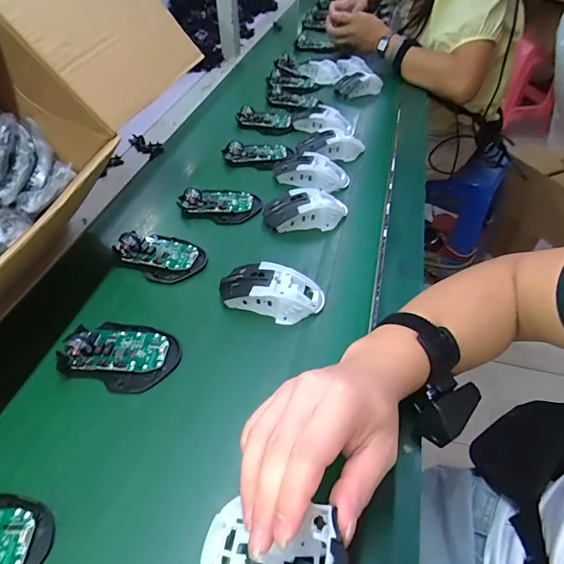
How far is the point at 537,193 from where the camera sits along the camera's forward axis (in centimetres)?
120.2

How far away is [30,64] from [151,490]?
0.43 metres

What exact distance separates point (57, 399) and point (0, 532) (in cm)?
11.0

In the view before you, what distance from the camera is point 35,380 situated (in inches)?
15.20

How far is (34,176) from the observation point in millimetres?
437

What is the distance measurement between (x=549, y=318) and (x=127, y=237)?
459 millimetres

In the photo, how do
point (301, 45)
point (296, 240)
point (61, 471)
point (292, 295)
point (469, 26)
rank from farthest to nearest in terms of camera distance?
point (301, 45) → point (469, 26) → point (296, 240) → point (292, 295) → point (61, 471)

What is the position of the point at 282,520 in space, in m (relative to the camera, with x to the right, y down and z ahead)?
(0.000, 0.129, 0.210)

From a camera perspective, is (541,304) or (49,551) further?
(541,304)

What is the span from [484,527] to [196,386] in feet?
1.09

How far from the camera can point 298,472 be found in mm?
215

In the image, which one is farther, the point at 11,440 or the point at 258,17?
the point at 258,17

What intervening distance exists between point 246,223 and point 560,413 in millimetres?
452

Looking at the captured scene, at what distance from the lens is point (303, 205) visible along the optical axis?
1.682 ft

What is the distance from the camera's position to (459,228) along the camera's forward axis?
1277 millimetres

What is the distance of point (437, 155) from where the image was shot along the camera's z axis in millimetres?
1057

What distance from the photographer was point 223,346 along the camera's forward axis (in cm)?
40.8

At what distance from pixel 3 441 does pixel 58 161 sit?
1.047 feet

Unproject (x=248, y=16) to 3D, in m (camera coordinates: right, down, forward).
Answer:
(-0.104, -0.824, 1.211)

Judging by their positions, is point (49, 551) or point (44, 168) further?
point (44, 168)

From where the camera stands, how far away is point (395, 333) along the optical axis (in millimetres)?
336

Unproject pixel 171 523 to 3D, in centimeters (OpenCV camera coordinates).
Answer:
(-9.0, 19.7, 31.8)

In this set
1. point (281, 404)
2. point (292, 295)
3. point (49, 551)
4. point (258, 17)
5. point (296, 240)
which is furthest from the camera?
point (258, 17)
